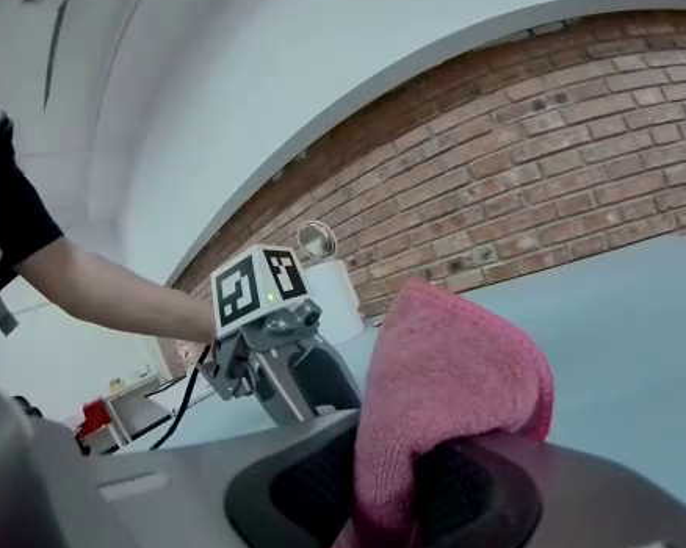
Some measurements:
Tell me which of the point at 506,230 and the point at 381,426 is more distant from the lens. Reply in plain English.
Comparing the point at 506,230 with the point at 381,426, the object at greater depth is the point at 506,230.
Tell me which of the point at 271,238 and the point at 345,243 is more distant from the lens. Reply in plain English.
Comparing the point at 271,238 with the point at 345,243, the object at greater depth is the point at 271,238.
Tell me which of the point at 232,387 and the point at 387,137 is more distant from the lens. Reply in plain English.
Comparing the point at 232,387 with the point at 387,137, the object at greater depth is the point at 387,137.
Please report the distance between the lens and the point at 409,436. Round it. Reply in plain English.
Along the camera's viewing axis, the point at 409,436 is 7 cm out.
